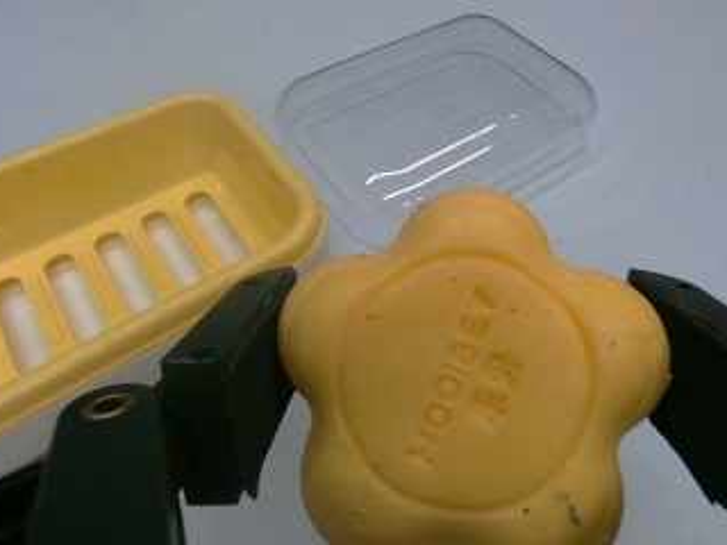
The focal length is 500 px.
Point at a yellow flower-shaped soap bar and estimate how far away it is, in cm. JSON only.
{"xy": [475, 355], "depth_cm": 6.6}
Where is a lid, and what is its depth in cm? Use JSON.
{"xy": [453, 110], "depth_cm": 24.2}
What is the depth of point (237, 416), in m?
0.068
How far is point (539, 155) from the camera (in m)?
0.227
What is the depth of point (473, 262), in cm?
6.7
